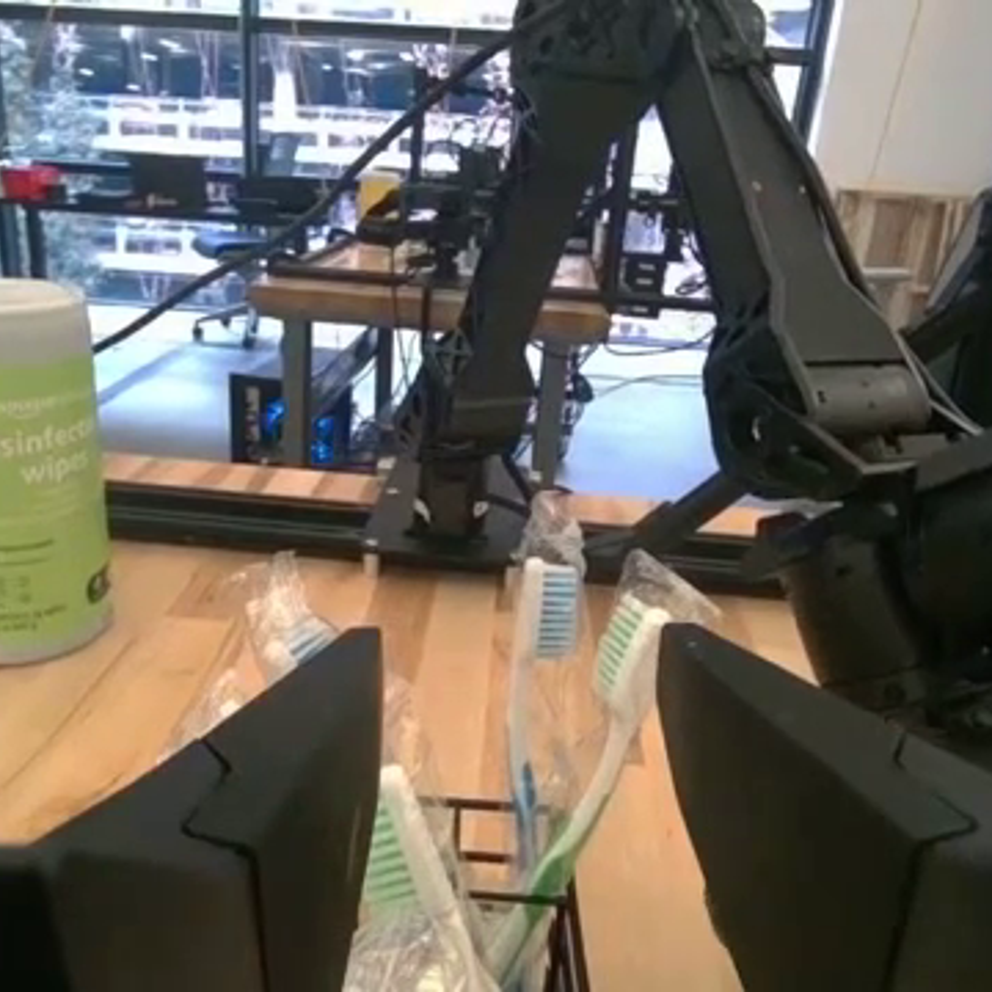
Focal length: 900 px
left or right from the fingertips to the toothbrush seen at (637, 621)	right
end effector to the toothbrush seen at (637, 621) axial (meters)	0.11
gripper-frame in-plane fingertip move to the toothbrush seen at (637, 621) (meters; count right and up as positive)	0.04, -0.05
